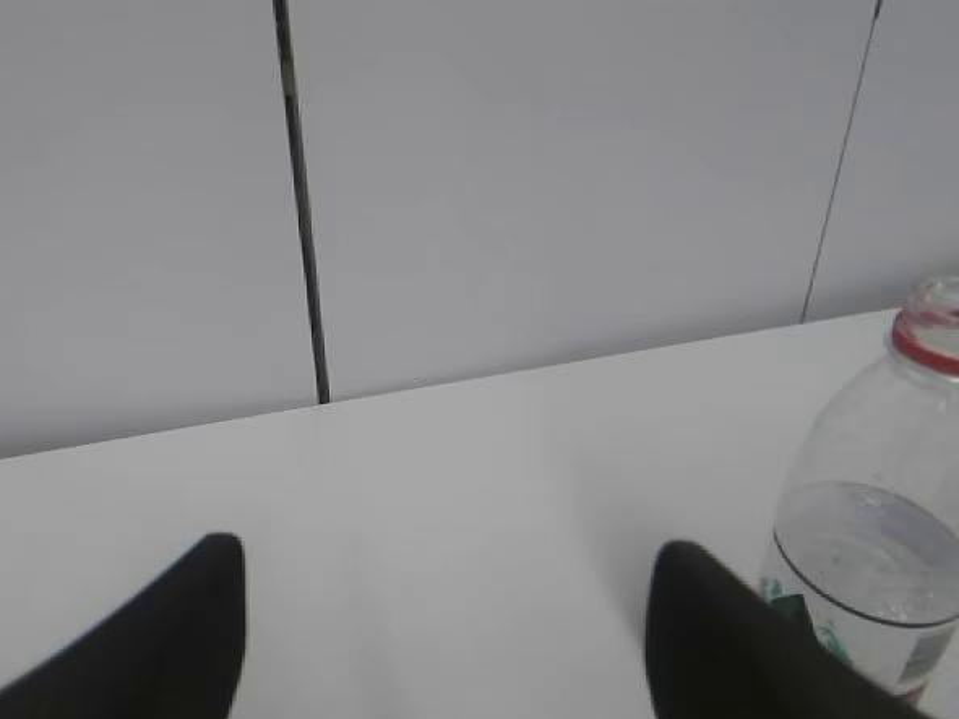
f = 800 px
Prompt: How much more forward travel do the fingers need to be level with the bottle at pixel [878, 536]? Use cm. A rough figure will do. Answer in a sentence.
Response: The bottle at pixel [878, 536] lies ahead of the gripper tips, along the gripper axis, by 11 cm.

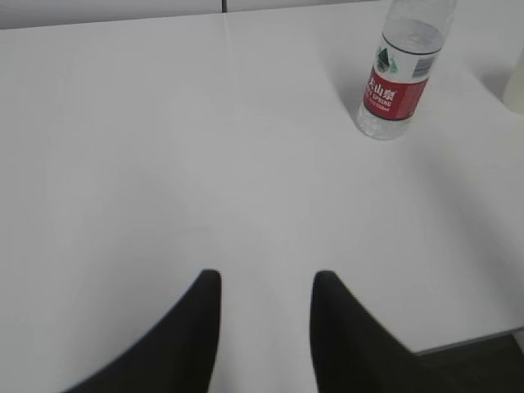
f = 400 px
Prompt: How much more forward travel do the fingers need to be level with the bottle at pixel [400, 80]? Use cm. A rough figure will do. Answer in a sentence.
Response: The bottle at pixel [400, 80] lies ahead of the gripper tips, along the gripper axis, by 32 cm.

